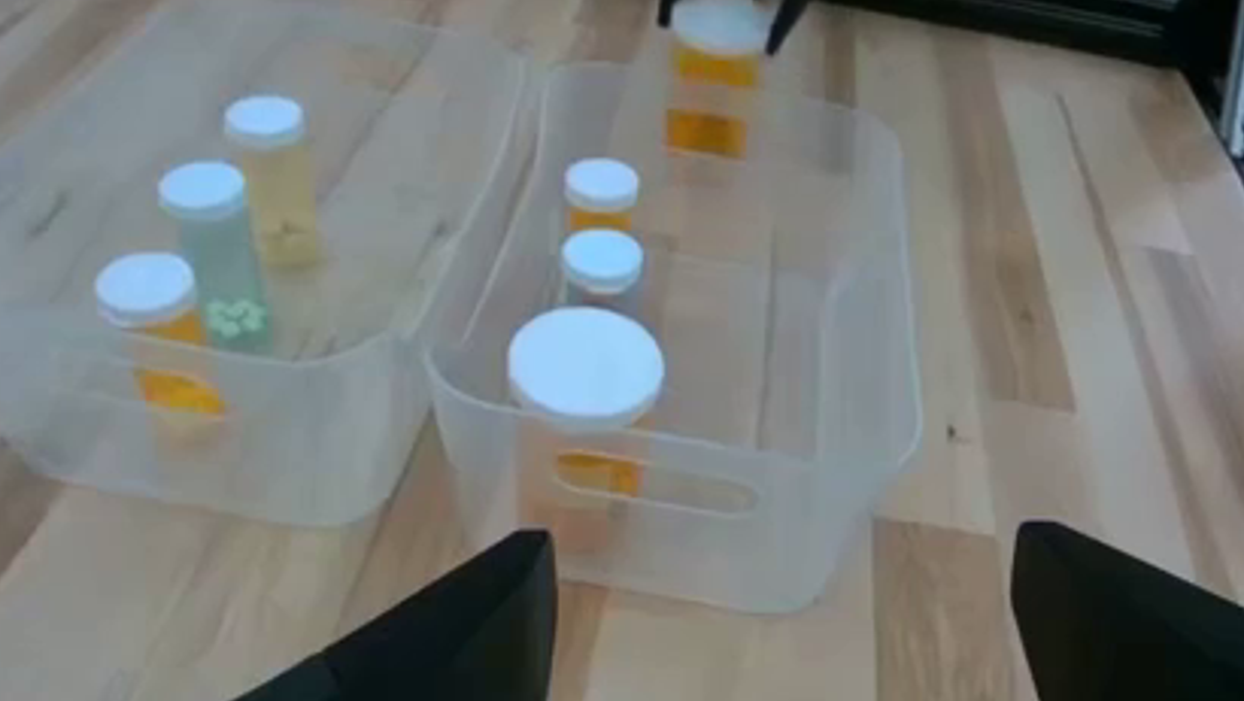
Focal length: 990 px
An arrow drawn on the photo from the small bottle at pixel <265, 119> to the white cap at pixel <581, 359> points which way horizontally, left or right?
right

If the gripper were directly over the white cap at pixel <581, 359> but should be over the small bottle at pixel <265, 119>, which way should it shift to correct the error, right or left?
left

